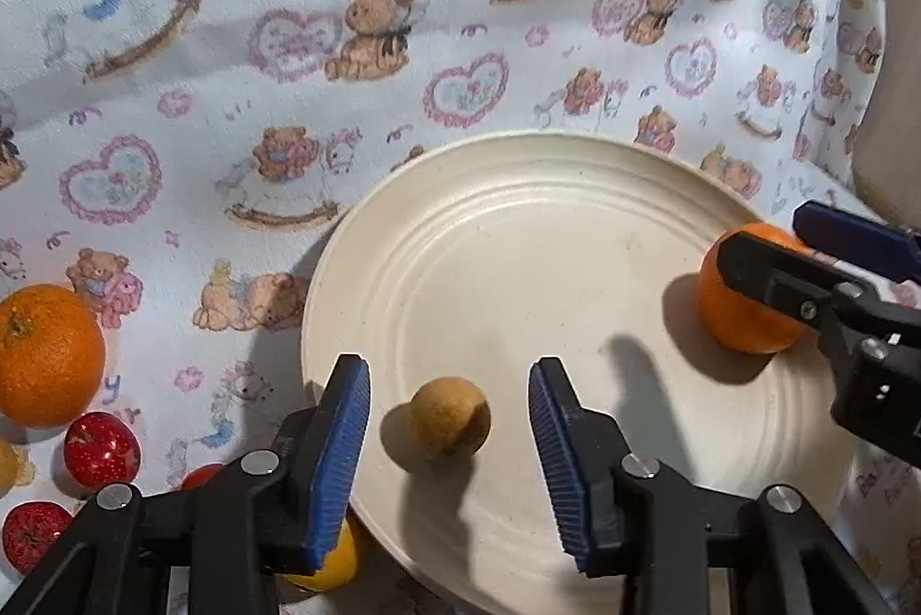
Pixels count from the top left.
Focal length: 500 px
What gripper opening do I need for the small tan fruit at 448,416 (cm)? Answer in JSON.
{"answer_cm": 2.2}

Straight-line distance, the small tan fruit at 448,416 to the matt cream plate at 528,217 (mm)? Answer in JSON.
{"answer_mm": 98}

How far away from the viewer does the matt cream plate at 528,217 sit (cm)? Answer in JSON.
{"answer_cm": 20.1}

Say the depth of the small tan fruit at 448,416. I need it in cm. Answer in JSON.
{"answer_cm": 12.8}

